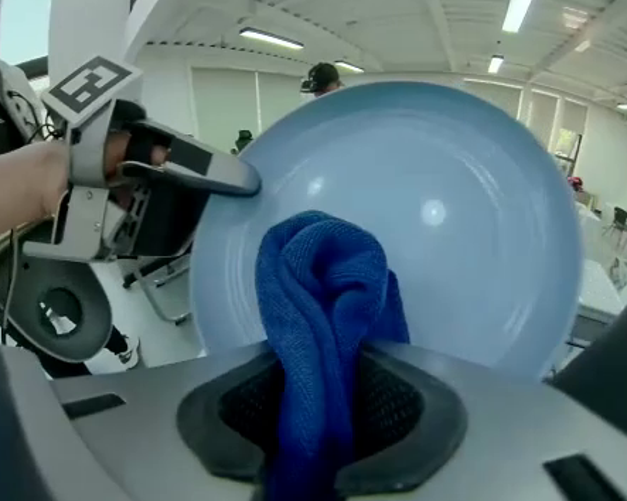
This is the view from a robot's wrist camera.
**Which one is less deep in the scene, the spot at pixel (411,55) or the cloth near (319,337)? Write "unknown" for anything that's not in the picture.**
It looks like the cloth near (319,337) is nearer.

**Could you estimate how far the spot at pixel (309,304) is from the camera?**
I'd say 0.09 m.

